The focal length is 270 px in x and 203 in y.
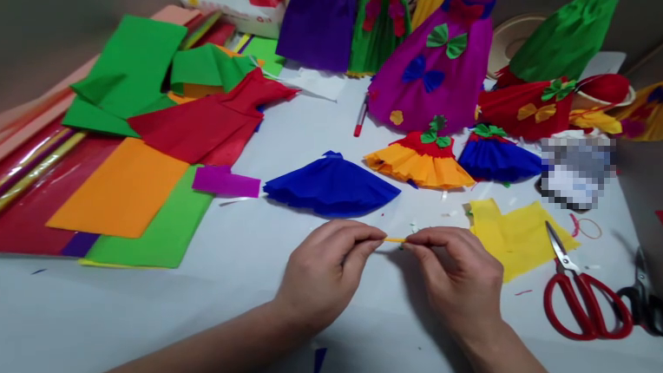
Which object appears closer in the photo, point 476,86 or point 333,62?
point 476,86

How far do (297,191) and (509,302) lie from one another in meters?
0.280

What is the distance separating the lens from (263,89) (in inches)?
15.98

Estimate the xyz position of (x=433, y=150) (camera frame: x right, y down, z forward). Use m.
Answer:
(0.142, -0.067, 0.359)

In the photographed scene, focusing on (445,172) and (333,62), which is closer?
(445,172)

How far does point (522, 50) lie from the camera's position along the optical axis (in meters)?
0.346

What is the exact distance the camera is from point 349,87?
1.463 feet

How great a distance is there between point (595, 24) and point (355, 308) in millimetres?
508

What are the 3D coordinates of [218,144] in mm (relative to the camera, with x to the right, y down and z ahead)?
(-137, -69, 365)

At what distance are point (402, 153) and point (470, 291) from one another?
0.745ft

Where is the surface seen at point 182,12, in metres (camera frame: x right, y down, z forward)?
(-0.218, -0.346, 0.447)

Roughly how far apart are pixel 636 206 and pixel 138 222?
637 mm

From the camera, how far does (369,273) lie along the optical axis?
0.934ft

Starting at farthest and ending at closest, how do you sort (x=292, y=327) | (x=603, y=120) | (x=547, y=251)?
(x=603, y=120) → (x=547, y=251) → (x=292, y=327)

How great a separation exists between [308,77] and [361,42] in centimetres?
10.6

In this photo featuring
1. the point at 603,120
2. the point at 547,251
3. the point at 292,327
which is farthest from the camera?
the point at 603,120

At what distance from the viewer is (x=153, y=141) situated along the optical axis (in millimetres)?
349

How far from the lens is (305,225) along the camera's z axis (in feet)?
1.037

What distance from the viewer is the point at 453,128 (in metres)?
0.371

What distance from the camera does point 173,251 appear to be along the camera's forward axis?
0.978 ft

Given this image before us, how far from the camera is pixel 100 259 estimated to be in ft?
0.983

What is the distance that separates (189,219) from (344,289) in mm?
192

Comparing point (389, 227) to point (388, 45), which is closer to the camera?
point (389, 227)
